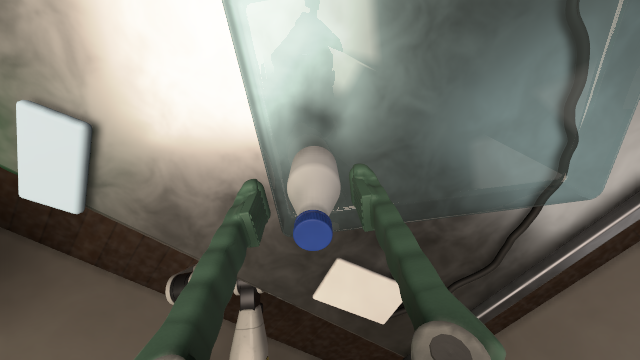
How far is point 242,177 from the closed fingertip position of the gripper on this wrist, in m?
0.168

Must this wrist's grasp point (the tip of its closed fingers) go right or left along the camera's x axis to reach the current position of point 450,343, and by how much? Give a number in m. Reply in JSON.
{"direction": "right", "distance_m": 0.041}

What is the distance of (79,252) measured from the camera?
52.23 inches

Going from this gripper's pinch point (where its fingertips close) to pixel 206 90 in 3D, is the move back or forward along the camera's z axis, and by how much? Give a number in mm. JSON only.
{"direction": "forward", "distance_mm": 94}

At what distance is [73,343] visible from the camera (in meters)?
1.092

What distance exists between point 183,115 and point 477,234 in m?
0.437

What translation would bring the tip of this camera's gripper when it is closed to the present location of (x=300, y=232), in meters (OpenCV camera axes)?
(-0.006, 0.029, 0.004)

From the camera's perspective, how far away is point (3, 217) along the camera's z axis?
1.218 m

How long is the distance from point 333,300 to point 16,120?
1.502 feet

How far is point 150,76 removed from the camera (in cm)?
26.2

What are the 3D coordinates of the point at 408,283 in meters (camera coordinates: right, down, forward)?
(0.031, 0.037, 0.086)

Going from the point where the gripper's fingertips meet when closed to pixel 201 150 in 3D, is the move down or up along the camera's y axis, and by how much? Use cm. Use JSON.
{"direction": "up", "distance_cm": 4.6}

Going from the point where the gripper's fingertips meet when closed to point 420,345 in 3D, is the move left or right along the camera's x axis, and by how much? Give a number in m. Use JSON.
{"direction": "right", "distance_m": 0.034}

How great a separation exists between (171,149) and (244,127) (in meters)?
0.095

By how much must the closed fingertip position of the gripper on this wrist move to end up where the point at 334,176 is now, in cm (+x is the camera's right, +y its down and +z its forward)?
(2.3, -1.3, 6.4)

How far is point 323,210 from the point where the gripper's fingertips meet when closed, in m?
0.029

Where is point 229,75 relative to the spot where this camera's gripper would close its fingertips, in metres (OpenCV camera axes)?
(-0.090, -0.123, 0.089)

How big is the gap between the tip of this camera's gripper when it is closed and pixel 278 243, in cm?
21.2

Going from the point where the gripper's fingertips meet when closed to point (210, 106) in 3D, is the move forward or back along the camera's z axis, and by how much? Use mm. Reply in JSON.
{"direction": "forward", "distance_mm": 101}

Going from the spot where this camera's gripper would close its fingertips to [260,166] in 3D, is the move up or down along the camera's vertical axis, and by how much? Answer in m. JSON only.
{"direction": "up", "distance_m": 0.027}
